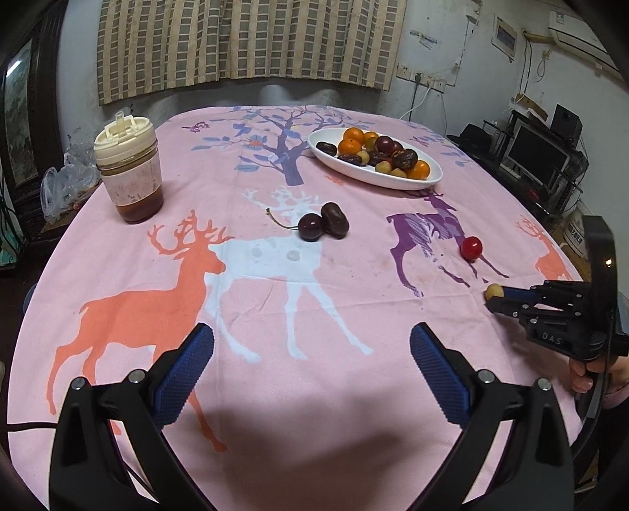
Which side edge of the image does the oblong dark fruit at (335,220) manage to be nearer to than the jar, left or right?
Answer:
right
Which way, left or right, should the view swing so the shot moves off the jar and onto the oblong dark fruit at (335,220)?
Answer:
right
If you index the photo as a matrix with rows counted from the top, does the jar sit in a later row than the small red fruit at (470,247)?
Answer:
no
